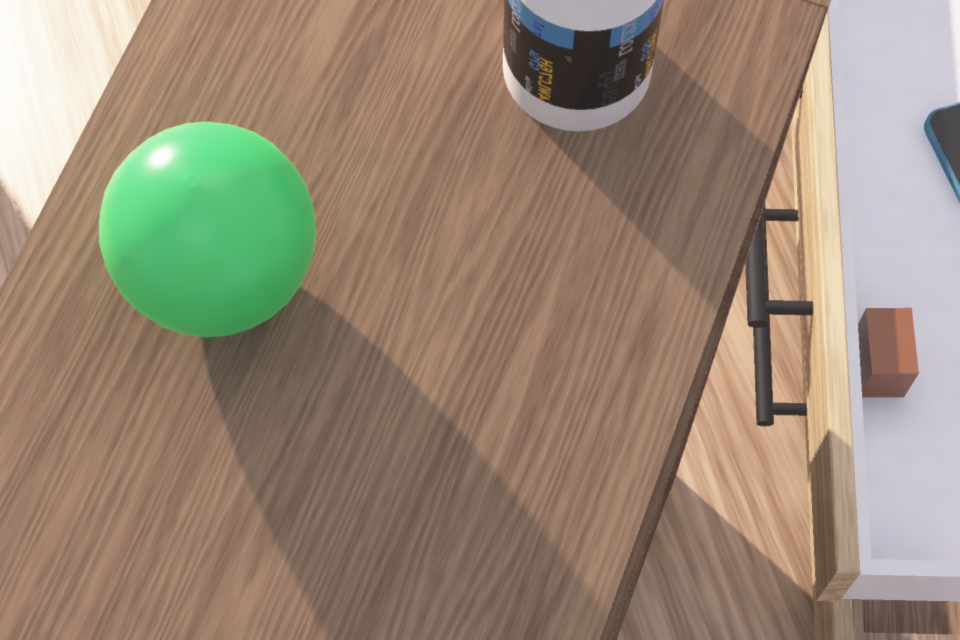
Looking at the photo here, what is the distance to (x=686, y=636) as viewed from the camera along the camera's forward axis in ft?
3.743

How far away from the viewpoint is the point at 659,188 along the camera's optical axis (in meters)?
0.619

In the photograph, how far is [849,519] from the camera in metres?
0.920

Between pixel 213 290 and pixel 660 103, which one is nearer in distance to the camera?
pixel 213 290

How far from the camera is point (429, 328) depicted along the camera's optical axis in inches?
23.60

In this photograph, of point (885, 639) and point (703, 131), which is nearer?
point (703, 131)

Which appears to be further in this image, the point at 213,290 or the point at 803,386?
the point at 803,386

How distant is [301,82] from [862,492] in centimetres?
43.1

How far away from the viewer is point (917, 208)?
1.050 meters

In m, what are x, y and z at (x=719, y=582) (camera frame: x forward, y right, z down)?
(1.154, 0.150, 0.165)

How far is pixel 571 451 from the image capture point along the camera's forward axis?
58.3 cm

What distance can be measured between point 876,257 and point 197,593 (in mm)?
578

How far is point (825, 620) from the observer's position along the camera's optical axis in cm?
108.7

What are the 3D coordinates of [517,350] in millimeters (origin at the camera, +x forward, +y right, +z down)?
(596, 12, 10)

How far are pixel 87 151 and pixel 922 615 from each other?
2.250 ft

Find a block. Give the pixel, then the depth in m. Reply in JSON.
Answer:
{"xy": [887, 352], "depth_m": 0.977}

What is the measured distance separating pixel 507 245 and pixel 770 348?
1.889 feet

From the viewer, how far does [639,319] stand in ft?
1.970
